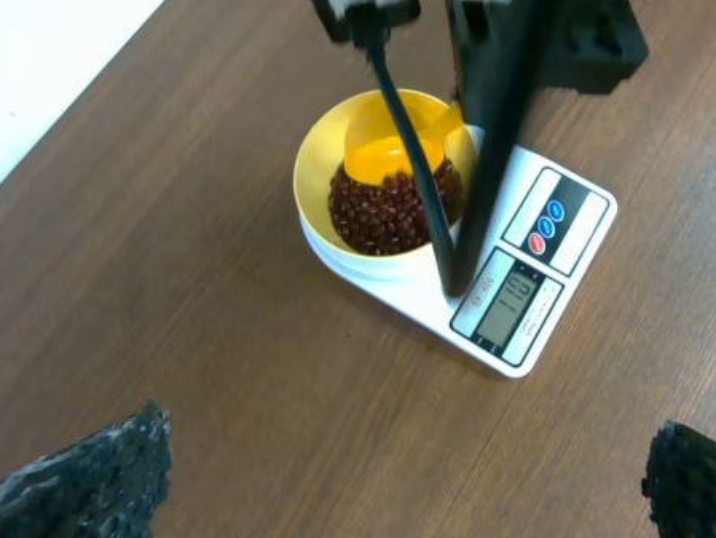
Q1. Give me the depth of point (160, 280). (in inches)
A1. Around 17 inches.

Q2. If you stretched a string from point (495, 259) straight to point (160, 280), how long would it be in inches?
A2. Around 11 inches.

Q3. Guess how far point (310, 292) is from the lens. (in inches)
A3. Around 16 inches.

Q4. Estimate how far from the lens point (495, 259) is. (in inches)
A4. Around 14 inches.

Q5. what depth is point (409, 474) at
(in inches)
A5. Around 14 inches.

